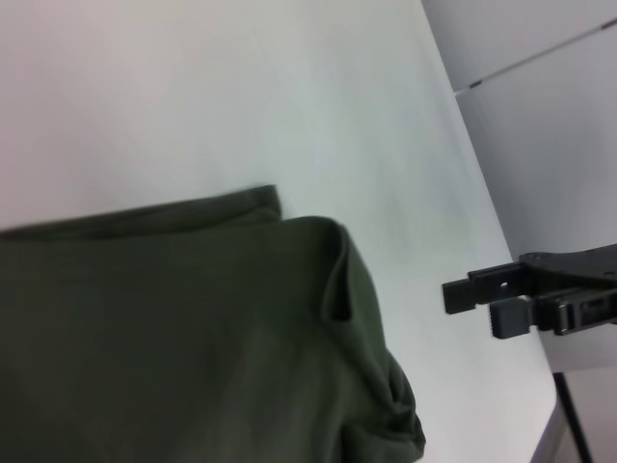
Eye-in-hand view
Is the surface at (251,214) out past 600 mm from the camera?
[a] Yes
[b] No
b
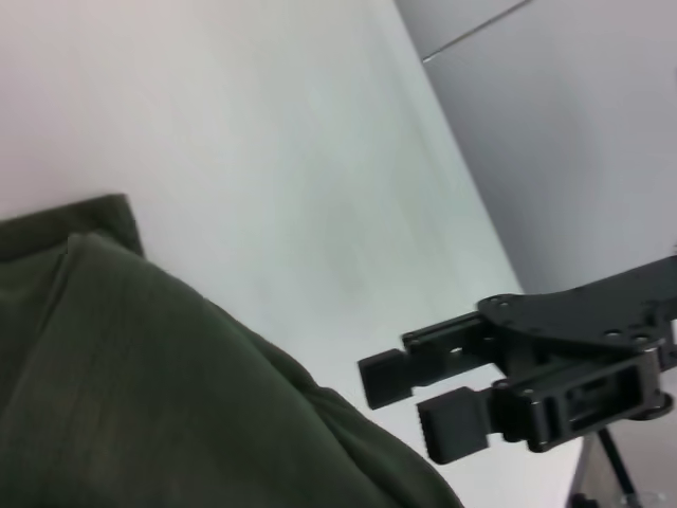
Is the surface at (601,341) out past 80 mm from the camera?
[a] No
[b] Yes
b
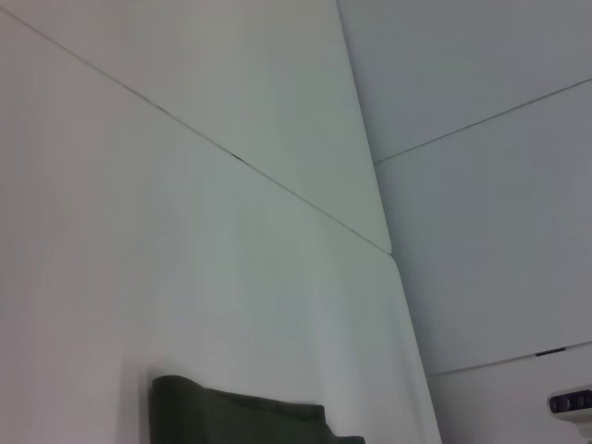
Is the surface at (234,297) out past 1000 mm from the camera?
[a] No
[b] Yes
a
